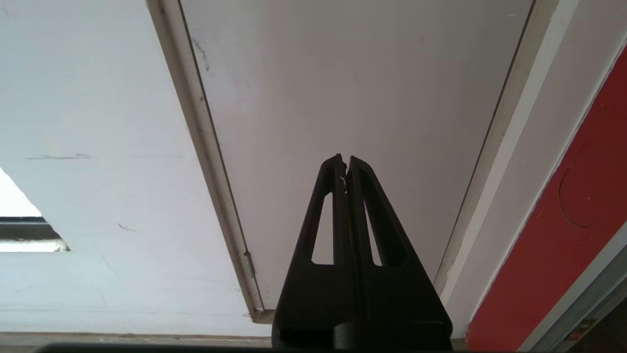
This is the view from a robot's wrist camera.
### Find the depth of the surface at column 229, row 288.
The surface at column 229, row 288 sits about 867 millimetres away.

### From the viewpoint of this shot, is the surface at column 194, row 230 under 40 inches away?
Yes.

